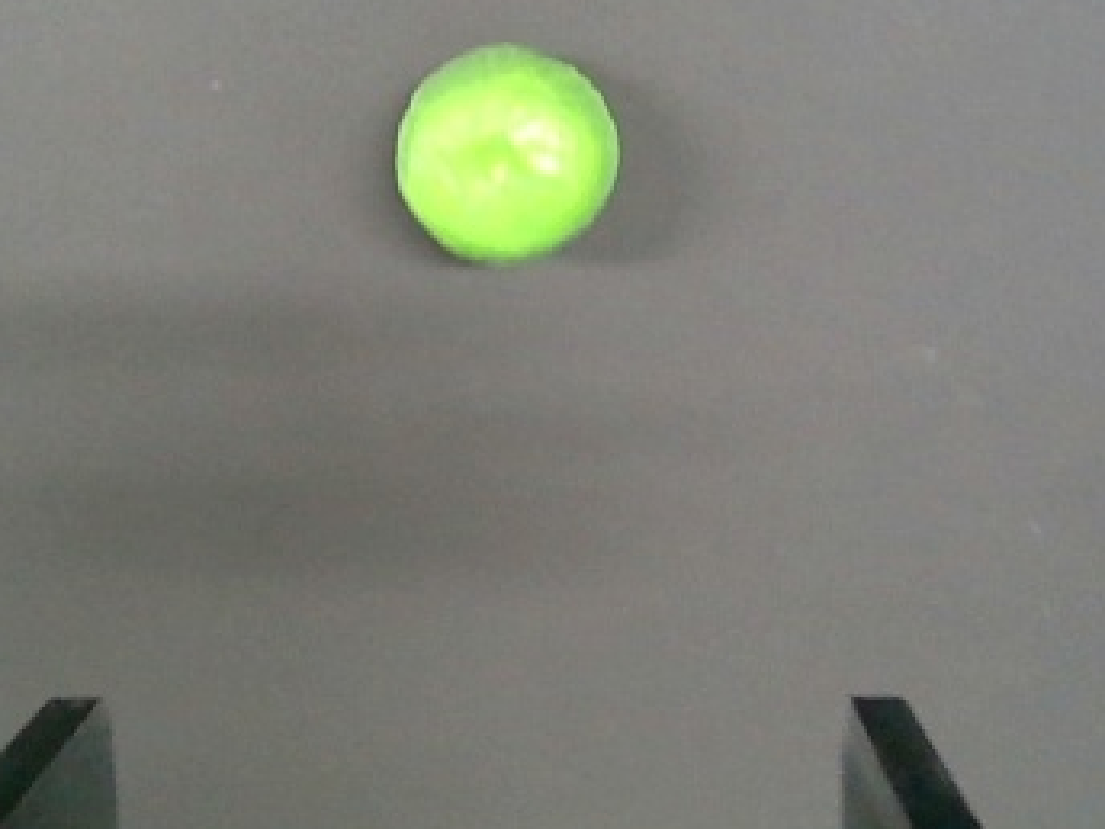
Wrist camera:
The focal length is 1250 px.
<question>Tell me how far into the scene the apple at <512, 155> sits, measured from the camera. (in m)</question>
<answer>0.397</answer>
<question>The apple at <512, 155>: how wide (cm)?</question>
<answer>7.4</answer>
